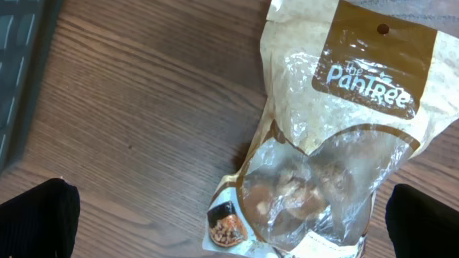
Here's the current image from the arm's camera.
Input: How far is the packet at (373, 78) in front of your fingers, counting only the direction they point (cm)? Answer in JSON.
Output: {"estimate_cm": 12.0}
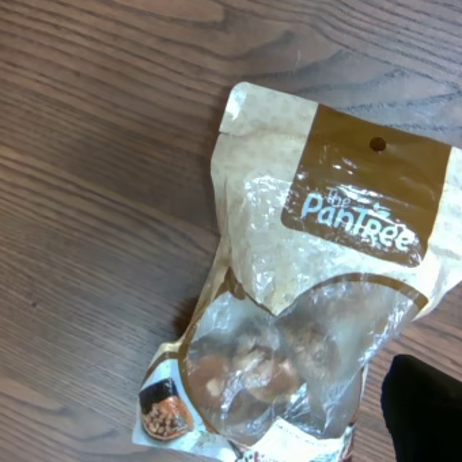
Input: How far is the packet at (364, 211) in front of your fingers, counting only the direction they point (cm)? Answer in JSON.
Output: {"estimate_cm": 12.1}
